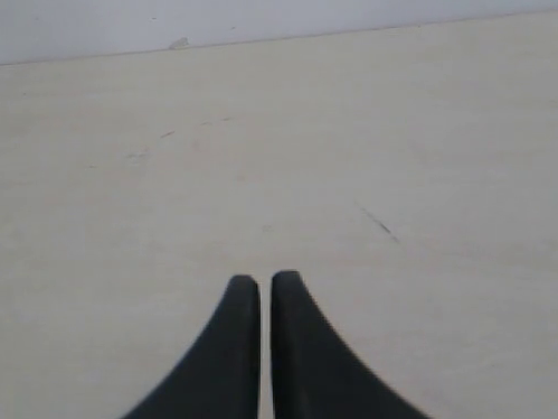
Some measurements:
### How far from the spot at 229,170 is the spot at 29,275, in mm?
152 mm

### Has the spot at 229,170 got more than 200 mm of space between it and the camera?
Yes

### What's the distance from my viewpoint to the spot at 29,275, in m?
0.371 m

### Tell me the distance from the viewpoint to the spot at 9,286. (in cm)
36.8 cm

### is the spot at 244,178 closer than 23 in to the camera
Yes

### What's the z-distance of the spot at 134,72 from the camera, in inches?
19.9 in

